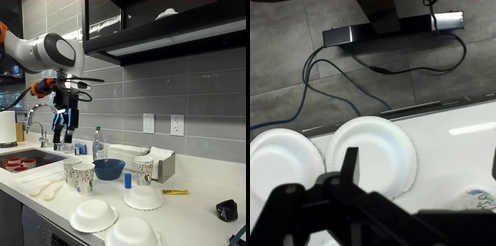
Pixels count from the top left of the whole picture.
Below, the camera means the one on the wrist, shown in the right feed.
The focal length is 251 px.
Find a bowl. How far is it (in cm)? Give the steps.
Location: (379, 157)
Edge pixels: (336, 131), (415, 178)
Apparent size = √((415 - 336)² + (178 - 131)²) = 92 px
Physical size ≈ 15.1 cm
Depth = focal length × physical size / apparent size = 251 × 15.1 / 92 = 41.2 cm
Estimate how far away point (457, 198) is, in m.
0.41
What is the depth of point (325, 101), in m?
1.27
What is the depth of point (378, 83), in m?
1.21
